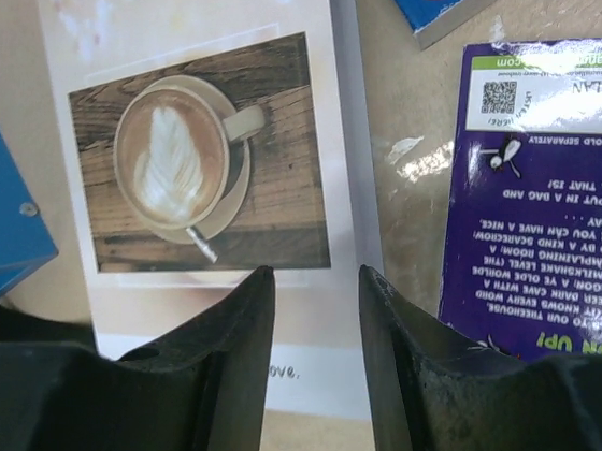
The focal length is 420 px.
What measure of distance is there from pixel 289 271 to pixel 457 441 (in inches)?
5.14

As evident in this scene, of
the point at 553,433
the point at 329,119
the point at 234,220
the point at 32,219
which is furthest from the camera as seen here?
the point at 32,219

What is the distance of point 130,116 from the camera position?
0.667 ft

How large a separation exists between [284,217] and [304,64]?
61mm

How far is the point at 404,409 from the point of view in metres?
0.07

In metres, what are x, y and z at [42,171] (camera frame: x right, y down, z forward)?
(-0.178, -0.037, 0.297)

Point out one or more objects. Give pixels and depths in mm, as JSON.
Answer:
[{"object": "coffee-cup cover", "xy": [204, 143], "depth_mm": 188}]

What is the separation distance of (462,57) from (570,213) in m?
0.07

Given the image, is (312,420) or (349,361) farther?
(312,420)

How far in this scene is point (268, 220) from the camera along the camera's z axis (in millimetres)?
181

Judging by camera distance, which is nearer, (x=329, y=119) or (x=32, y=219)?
(x=329, y=119)

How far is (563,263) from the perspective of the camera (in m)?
0.16

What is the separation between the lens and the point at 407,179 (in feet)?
0.65

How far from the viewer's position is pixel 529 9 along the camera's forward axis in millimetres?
166

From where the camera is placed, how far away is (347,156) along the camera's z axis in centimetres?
16.5

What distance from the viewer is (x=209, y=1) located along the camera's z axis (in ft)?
0.58

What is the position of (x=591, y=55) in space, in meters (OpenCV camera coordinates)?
(0.105, -0.062, 0.147)

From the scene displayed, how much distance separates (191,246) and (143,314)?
0.05 metres
